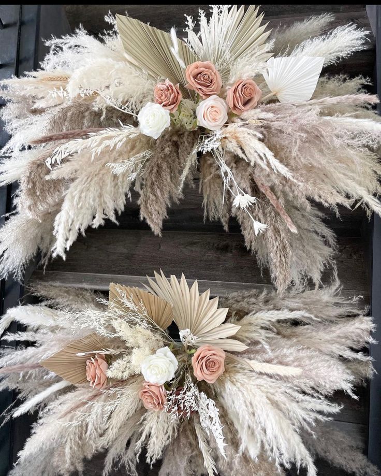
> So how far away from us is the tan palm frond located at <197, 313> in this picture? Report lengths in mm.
about 1250 millimeters
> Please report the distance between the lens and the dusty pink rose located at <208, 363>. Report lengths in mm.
about 1174 millimeters
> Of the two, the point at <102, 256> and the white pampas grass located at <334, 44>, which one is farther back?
the point at <102, 256>
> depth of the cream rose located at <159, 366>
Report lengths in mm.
about 1183 millimeters
